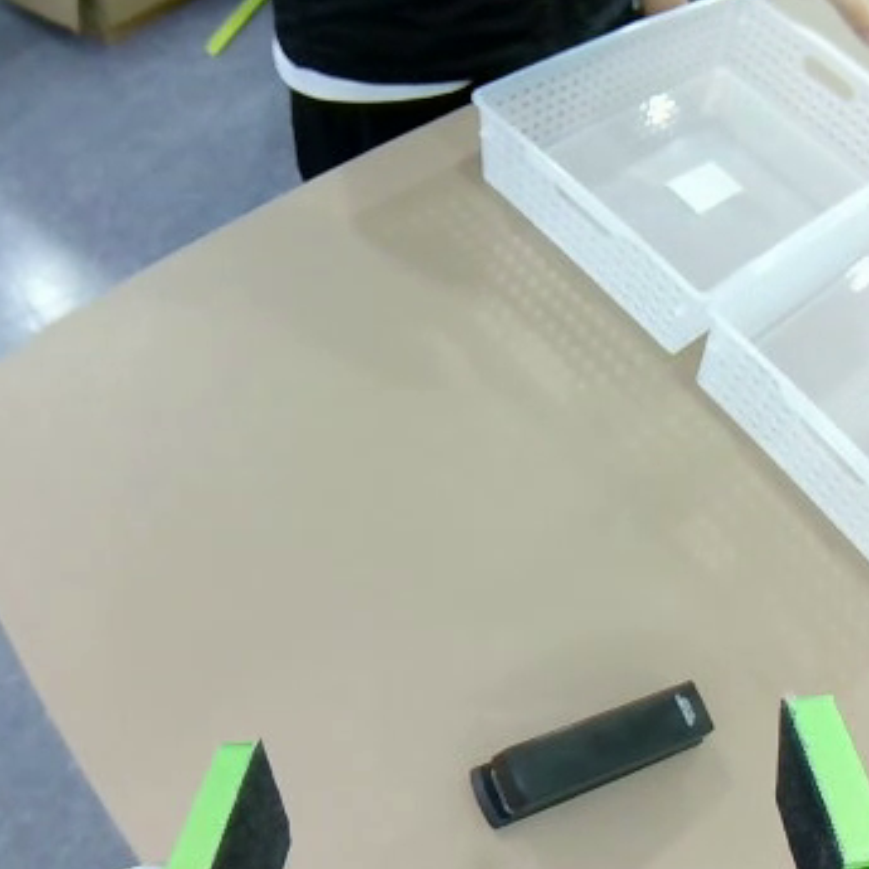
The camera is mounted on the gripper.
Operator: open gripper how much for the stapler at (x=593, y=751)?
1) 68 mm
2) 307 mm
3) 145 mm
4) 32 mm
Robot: 4
